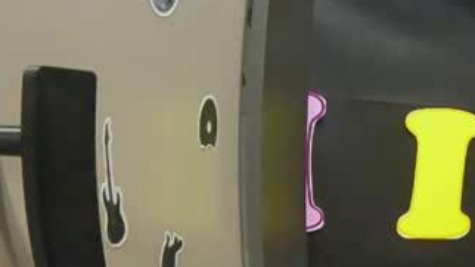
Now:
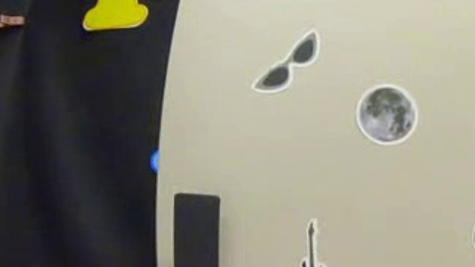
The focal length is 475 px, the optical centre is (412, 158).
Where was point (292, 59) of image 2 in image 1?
moved
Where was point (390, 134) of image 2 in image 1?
moved
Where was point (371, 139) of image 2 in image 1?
moved
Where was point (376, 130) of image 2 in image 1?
moved
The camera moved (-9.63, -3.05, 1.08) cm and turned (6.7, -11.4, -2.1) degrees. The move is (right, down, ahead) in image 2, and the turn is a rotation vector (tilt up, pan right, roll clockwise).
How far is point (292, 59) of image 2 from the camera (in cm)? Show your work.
In image 1: it moved, so can't triangulate
Depth: about 15.7 cm
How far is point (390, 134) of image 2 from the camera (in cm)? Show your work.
In image 1: it moved, so can't triangulate
Depth: about 16.2 cm
